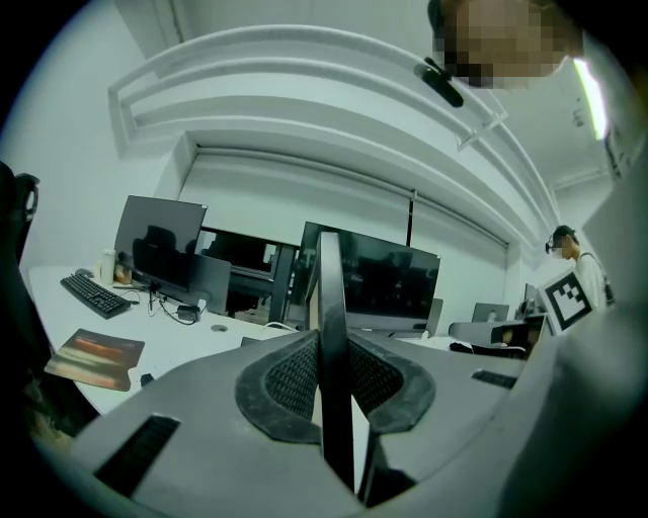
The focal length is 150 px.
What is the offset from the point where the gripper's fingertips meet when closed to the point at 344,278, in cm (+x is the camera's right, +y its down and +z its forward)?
(5.8, 2.2, 42.8)

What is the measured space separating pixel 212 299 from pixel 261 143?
0.989 meters

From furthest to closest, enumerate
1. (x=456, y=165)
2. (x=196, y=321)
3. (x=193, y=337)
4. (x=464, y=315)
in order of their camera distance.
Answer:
(x=464, y=315), (x=456, y=165), (x=196, y=321), (x=193, y=337)

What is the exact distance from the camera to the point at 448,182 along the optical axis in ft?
2.965

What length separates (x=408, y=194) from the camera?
1048 mm

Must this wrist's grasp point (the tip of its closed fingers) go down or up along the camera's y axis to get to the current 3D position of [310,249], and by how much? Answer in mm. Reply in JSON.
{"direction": "up", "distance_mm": 82}

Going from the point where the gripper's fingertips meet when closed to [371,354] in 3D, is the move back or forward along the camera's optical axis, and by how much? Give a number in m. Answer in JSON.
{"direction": "back", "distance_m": 0.036}

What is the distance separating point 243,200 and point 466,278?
6.448ft

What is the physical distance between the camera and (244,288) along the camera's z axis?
0.935 m

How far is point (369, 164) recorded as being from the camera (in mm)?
900

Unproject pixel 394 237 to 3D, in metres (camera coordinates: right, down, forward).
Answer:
(0.488, -0.147, 1.038)

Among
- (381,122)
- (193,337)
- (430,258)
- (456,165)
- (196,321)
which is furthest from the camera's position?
(456,165)

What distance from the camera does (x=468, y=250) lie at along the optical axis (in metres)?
1.159

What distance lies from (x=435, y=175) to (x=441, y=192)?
0.149m

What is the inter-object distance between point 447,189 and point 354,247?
3.228 feet

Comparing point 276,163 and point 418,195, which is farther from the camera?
point 418,195

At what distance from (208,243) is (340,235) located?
98.2cm

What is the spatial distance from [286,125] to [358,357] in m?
1.134

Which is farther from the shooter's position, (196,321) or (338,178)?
(338,178)

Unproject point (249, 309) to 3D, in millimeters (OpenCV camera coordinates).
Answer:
(-515, 346, 935)

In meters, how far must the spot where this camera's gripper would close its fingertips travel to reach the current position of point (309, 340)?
0.028

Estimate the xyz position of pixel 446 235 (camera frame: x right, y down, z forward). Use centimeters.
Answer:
(103.4, -19.5, 111.7)

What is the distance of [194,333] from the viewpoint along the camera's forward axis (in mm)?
402

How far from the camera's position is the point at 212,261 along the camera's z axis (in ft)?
1.915

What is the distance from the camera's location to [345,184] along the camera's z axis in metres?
1.003

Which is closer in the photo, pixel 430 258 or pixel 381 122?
pixel 430 258

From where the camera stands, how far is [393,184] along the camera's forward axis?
102.3 centimetres
